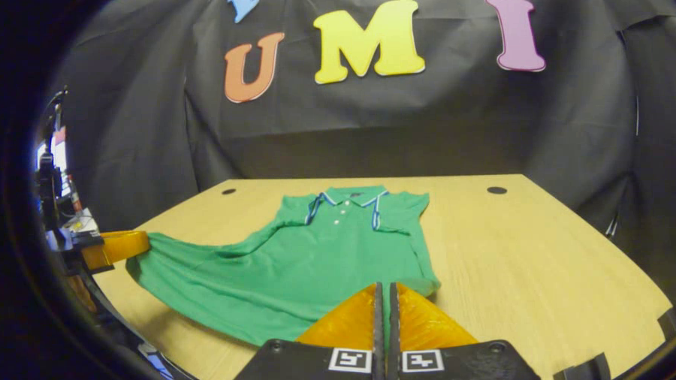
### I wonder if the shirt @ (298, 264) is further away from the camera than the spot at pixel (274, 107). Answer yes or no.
No

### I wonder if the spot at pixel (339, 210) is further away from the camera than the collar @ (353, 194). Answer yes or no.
No

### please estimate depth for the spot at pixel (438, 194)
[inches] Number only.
22.2

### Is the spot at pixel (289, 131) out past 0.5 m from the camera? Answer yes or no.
Yes

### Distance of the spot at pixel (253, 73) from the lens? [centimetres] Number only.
78.8

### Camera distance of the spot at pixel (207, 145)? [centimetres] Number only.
97.2

